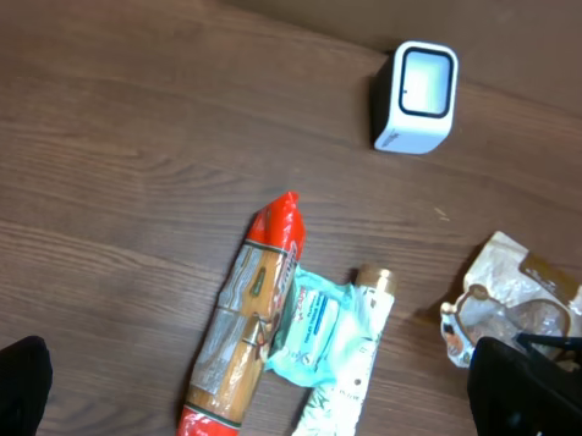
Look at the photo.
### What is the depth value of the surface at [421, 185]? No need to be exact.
57 cm

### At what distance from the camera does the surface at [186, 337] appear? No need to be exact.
43 cm

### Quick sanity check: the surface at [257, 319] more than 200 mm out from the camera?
yes

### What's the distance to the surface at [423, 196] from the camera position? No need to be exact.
57 cm

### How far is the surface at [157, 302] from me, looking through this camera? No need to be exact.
43 cm

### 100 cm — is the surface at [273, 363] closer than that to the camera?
yes

